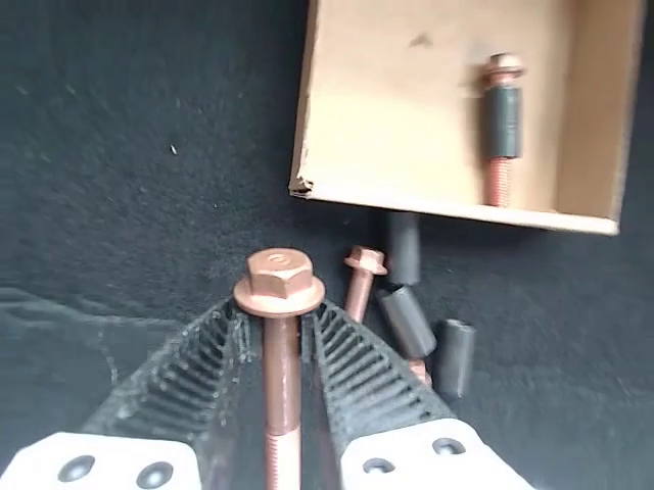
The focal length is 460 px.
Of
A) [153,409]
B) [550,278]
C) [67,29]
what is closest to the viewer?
[153,409]

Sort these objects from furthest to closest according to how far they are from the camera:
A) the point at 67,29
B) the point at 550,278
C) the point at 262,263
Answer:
the point at 550,278
the point at 67,29
the point at 262,263

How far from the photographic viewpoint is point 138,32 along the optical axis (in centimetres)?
18.2

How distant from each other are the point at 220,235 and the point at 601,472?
0.25 metres

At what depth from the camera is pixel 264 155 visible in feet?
0.66

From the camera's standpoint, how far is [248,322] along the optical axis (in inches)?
4.64

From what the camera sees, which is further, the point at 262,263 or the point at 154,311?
the point at 154,311

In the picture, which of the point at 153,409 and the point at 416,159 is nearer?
the point at 153,409

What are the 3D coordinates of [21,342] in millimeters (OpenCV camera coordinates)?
(-116, 40, 183)

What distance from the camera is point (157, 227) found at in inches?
7.54

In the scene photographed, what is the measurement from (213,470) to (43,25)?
0.571ft

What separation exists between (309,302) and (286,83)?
0.12 m

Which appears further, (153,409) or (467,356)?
(467,356)

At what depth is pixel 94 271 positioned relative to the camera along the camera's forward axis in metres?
0.19

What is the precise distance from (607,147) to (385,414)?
189mm

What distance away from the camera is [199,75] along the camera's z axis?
19.0 cm

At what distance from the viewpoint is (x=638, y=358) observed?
266mm

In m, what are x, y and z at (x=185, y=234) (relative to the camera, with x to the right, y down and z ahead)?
(-0.055, -0.002, 0.195)

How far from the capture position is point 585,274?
0.25 m

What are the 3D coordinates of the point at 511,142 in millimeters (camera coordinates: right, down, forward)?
(88, -44, 210)

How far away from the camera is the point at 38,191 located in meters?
0.18

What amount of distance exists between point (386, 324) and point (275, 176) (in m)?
0.09

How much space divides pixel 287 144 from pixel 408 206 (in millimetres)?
61
